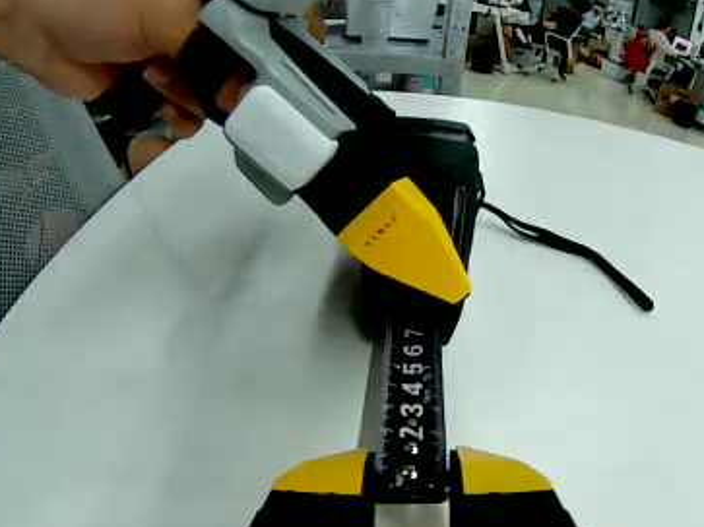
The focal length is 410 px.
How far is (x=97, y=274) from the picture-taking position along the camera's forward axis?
23.1cm

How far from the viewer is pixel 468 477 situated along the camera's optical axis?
3.32 inches

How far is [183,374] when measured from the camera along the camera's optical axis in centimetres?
17.6

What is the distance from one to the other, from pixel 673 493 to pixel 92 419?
0.259 metres

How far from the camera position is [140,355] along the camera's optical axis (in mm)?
183

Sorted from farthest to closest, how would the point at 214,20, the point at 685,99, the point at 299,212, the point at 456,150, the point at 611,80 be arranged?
1. the point at 611,80
2. the point at 685,99
3. the point at 299,212
4. the point at 456,150
5. the point at 214,20

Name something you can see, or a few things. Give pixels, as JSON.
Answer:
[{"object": "case", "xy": [431, 196]}]

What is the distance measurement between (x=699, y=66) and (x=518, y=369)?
18.011 ft

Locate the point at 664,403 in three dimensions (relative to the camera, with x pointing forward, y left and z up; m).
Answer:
(0.148, -0.148, -0.071)

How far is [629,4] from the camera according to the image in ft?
13.565

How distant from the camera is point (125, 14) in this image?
10.9 cm

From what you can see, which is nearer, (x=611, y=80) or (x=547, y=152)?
(x=547, y=152)

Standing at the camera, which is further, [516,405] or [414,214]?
[516,405]

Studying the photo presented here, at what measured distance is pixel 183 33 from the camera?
0.114 meters

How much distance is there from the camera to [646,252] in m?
0.242

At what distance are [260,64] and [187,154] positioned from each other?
0.942ft

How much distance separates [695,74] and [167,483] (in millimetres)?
5458

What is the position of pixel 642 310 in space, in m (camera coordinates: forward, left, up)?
(0.197, -0.170, -0.029)
